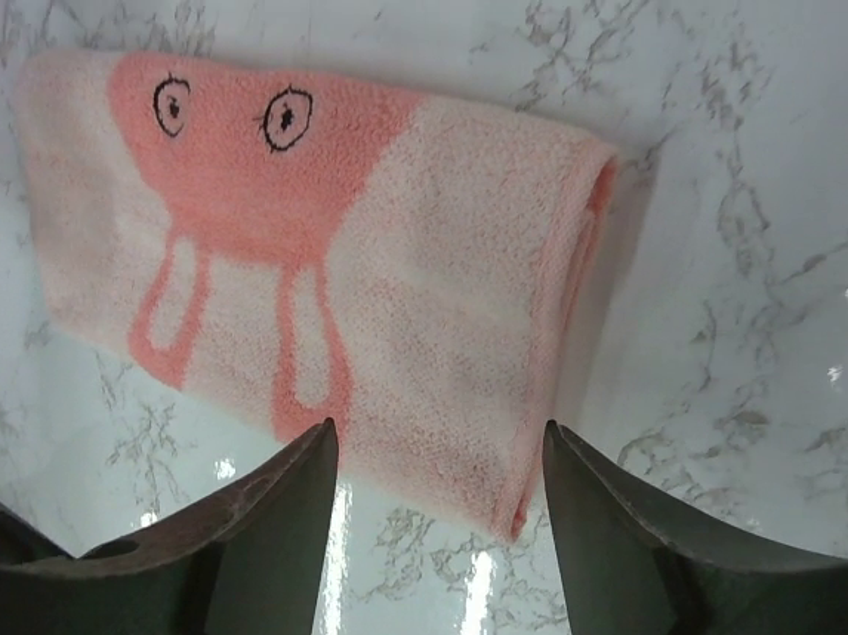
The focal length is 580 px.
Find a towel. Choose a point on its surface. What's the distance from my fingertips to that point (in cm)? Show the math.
Where the fingertips would meet: pixel (438, 437), depth ≈ 14.9 cm
Towel: pixel (347, 267), depth ≈ 18.0 cm
Ahead = object depth - fingertip depth = 18.0 - 14.9 = 3.1 cm
Right of the fingertips ≈ -2.9 cm
Down from the fingertips ≈ -4.9 cm
Straight-line distance = √(ahead² + right² + down²) = √(3.1² + (-2.9)² + (-4.9)²) = 6.5 cm
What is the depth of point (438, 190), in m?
0.156
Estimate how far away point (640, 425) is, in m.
0.170
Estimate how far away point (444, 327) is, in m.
0.171
